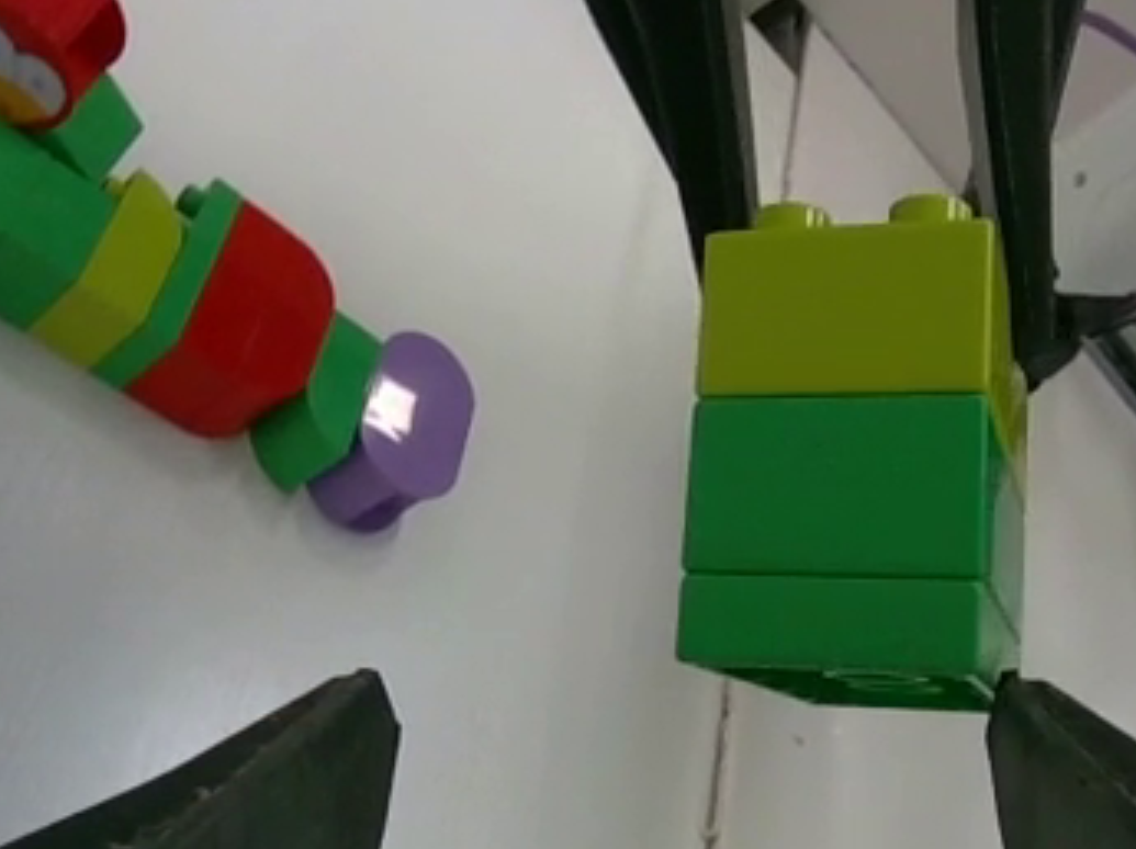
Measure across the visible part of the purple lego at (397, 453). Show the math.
Actual size ≈ 6.8 cm
Edge pixels: (357, 531), (450, 353)
Size in pixels = √((450 - 357)² + (531 - 353)²) = 201 px
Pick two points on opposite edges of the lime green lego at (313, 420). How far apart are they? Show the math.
Actual size ≈ 5.3 cm
Edge pixels: (272, 477), (373, 340)
Size in pixels = √((373 - 272)² + (477 - 340)²) = 170 px
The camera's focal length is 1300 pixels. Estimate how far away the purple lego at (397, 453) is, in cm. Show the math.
Distance = focal length · actual size / size in pixels = 1300 · 6.8 / 201 = 44.0 cm
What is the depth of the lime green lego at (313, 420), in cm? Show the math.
Distance = focal length · actual size / size in pixels = 1300 · 5.3 / 170 = 40.5 cm
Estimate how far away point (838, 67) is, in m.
0.857
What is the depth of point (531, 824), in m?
0.431
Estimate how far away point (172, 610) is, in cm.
35.7
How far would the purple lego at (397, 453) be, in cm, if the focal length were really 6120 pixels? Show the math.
Distance = focal length · actual size / size in pixels = 6120 · 6.8 / 201 = 207.0 cm
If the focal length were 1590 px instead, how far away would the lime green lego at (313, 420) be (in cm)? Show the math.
Distance = focal length · actual size / size in pixels = 1590 · 5.3 / 170 = 49.6 cm
